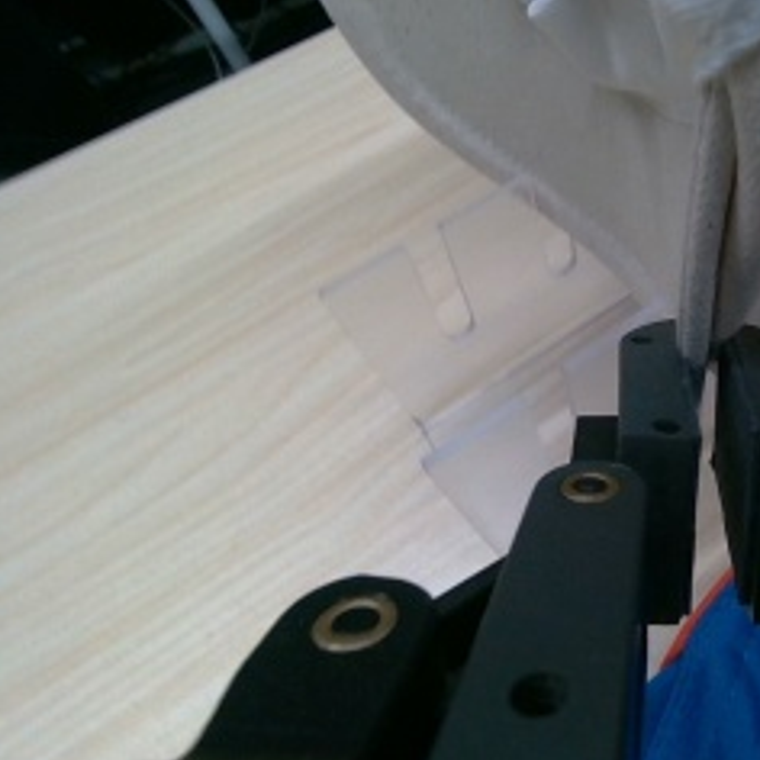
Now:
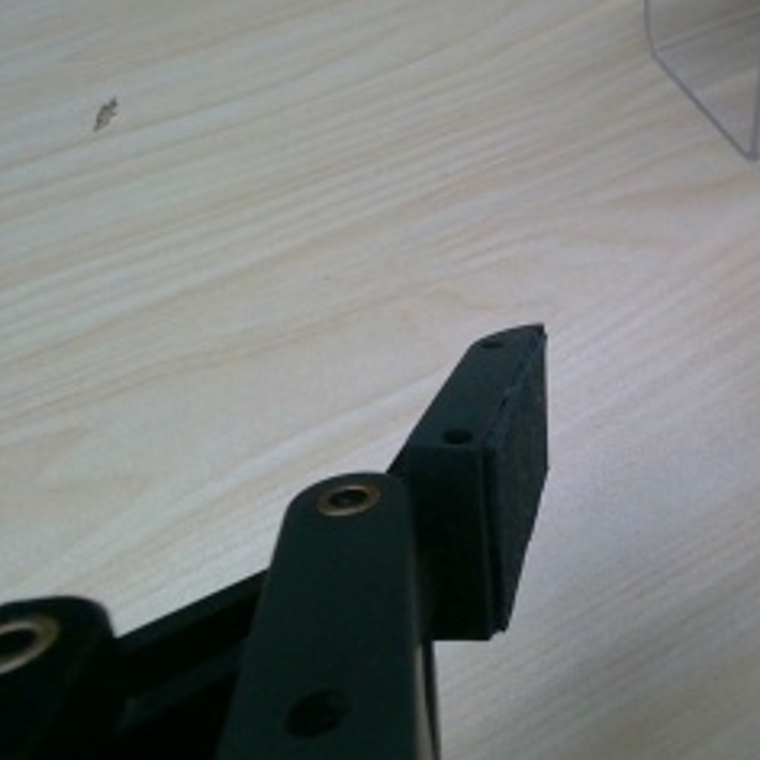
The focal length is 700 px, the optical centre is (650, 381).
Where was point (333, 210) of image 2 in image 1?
[85, 709]
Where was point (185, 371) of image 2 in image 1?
out of view
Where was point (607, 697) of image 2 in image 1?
out of view
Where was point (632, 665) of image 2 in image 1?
out of view
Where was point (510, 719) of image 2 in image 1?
out of view
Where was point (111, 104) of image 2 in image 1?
out of view
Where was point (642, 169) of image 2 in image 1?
hidden
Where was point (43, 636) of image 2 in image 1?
on the gripper
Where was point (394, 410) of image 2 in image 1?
out of view
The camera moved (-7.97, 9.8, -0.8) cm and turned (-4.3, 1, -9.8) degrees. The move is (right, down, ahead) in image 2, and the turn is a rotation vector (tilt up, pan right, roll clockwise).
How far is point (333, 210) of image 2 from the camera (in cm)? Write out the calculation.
Same point in image 1: (85, 709)
Lens distortion: small
With the camera's turn undone = (85, 709) rotated by (4.3, -1, 9.8) degrees = (37, 552)
Disparity in y = 552 − 210 = 342 px
Pixels from centre = 552 − 381 = 171 px
Depth = (focal length × move down − pixels from centre × move ahead) / disparity = (700 × 9.8 − 171 × (-0.8)) / 342 = (6860 − (-136.8)) / 342 = 6996.8 / 342 = 20.5 cm
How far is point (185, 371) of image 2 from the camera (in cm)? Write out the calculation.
Same point in image 1: out of view, so can't triangulate
Depth ≈ 17.4 cm
